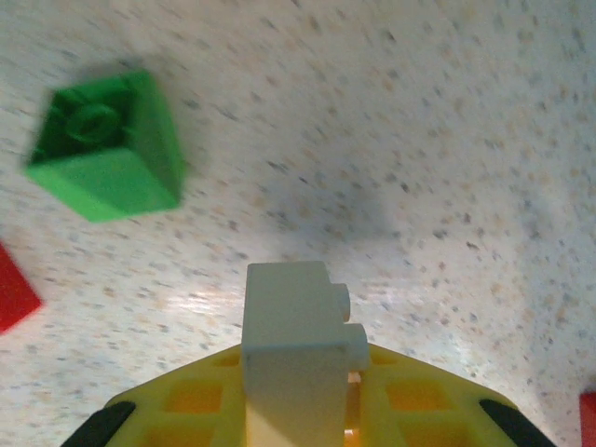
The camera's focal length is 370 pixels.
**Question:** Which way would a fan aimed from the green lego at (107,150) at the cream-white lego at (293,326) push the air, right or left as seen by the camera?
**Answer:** right

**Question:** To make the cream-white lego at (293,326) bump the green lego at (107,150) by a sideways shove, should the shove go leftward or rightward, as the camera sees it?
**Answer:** leftward

